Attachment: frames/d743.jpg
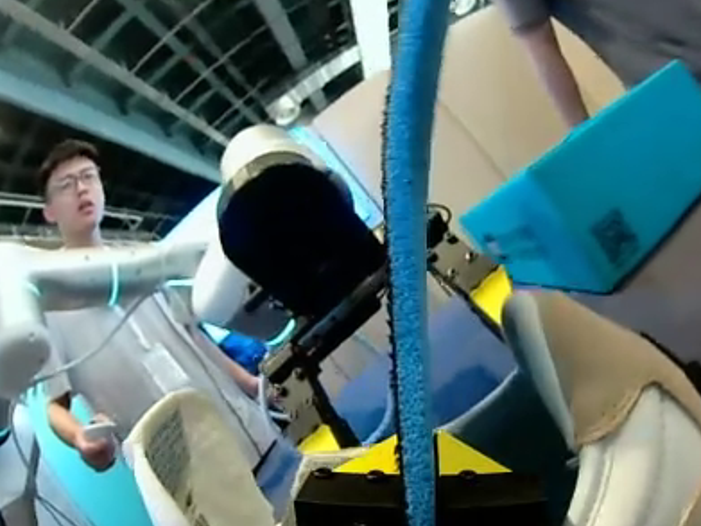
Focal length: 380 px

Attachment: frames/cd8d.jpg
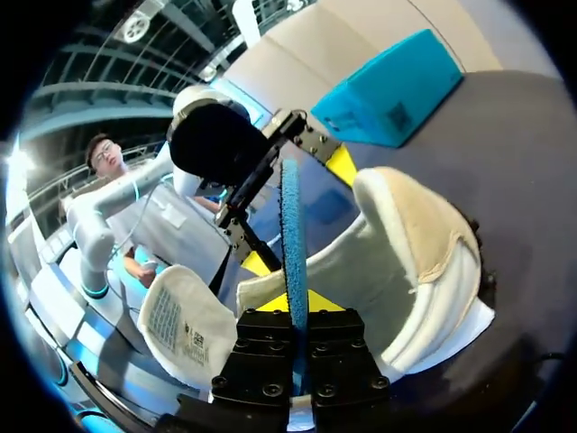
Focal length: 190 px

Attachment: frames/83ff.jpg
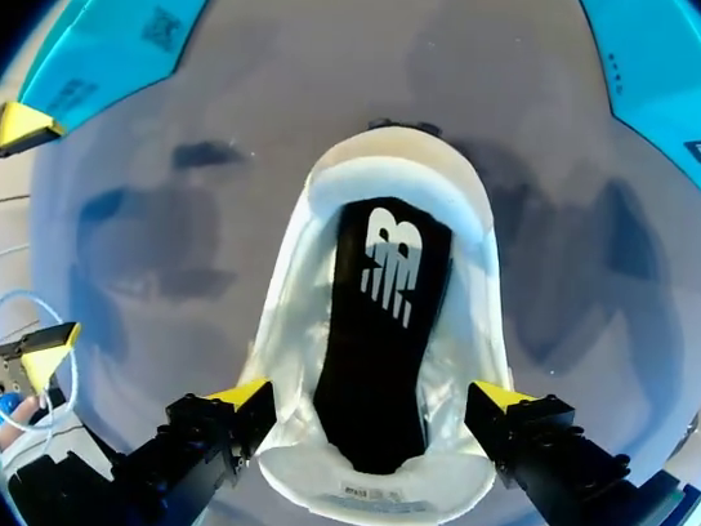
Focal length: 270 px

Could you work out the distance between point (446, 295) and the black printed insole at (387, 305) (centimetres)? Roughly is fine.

3 cm

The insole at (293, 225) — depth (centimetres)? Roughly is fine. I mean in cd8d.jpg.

7 cm

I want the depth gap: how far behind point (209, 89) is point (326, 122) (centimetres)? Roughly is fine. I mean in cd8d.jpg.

29 cm

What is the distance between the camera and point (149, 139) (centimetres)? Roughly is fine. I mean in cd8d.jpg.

453 cm

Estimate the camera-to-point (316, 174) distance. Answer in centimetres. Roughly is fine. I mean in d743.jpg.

19 cm

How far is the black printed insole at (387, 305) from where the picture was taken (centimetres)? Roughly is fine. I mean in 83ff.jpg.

14 cm

